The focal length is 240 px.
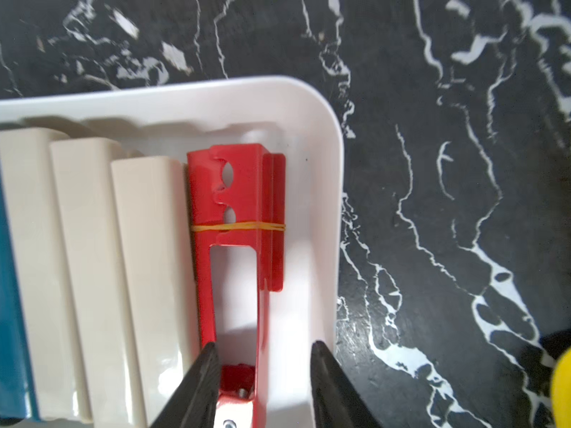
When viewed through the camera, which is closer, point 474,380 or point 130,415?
point 130,415

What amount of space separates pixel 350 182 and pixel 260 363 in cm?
9.8

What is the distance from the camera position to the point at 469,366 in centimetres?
13.6

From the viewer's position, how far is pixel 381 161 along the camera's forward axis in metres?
0.13

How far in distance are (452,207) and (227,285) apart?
125 mm

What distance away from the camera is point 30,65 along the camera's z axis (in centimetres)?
13.2

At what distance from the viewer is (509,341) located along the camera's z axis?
134 mm

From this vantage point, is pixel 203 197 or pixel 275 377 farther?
pixel 275 377

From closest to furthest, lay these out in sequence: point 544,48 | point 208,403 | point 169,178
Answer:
point 208,403 → point 169,178 → point 544,48

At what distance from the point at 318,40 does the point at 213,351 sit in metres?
0.14

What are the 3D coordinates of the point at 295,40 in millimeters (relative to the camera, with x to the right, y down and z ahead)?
(4, -84, 126)

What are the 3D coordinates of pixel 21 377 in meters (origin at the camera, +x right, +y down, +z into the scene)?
(-0.128, 0.074, 0.105)

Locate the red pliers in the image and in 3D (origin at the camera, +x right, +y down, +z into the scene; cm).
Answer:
(230, 259), at (-3.2, 2.4, 13.4)

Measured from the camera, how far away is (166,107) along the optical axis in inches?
4.04

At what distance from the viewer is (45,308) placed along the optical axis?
0.329 feet

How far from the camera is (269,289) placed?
12.5 centimetres

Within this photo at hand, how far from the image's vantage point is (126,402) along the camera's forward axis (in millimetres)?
105

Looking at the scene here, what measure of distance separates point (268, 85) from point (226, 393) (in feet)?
0.43
